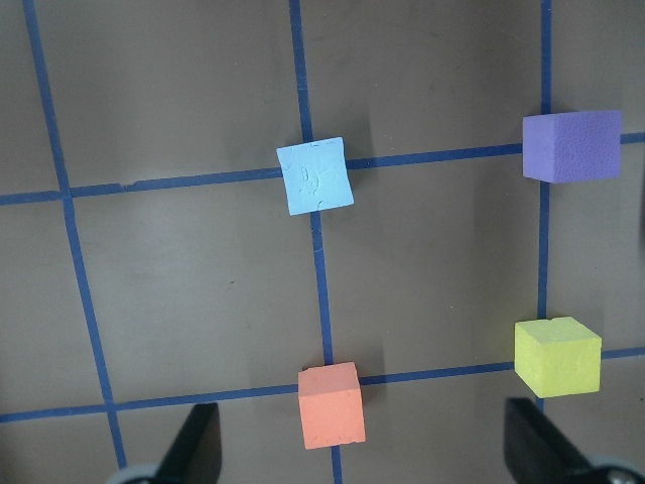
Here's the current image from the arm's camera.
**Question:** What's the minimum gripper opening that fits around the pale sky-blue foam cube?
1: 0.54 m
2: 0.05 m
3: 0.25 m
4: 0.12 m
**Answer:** 2

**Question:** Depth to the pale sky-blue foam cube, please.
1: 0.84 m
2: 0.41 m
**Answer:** 2

